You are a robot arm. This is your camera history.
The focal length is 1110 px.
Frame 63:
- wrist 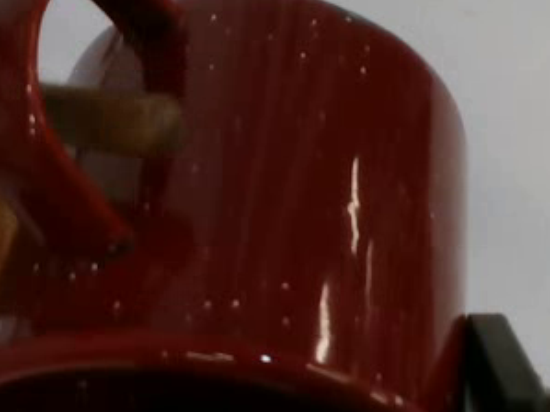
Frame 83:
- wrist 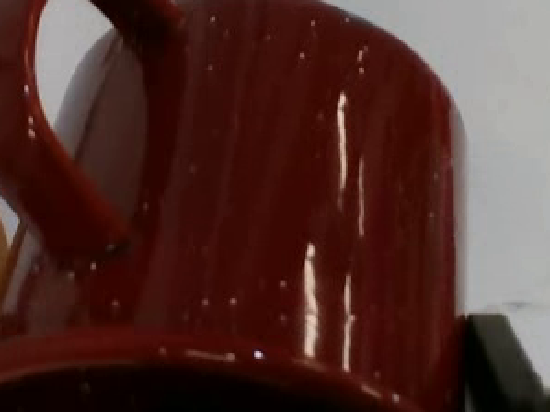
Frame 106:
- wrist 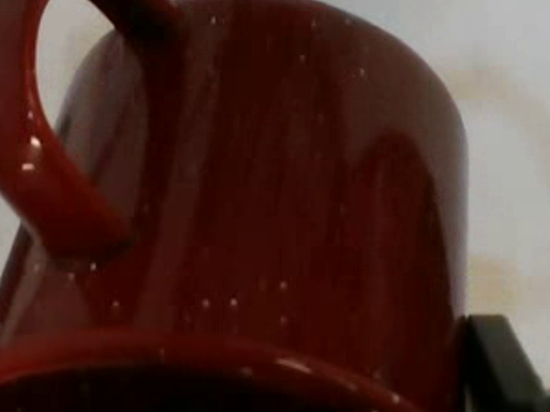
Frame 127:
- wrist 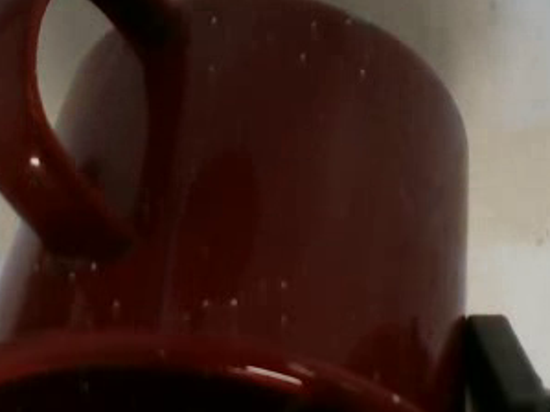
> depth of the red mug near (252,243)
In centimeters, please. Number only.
14.4
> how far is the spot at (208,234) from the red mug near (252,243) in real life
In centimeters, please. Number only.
0.6
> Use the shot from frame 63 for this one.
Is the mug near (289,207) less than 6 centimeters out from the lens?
no
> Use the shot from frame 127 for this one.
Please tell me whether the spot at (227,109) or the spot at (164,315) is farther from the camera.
spot at (227,109)
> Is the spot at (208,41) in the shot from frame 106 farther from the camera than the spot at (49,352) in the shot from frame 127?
yes
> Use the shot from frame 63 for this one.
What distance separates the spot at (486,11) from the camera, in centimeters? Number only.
38.4
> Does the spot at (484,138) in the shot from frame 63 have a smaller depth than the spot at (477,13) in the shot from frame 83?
yes
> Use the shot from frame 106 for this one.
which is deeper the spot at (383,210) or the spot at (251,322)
spot at (383,210)
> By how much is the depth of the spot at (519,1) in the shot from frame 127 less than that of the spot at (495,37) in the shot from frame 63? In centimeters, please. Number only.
13.1
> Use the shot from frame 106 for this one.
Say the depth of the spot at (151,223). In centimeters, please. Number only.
14.2
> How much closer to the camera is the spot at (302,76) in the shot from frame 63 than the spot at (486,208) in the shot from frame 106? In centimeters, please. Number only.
21.0
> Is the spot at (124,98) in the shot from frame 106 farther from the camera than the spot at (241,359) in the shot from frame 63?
yes
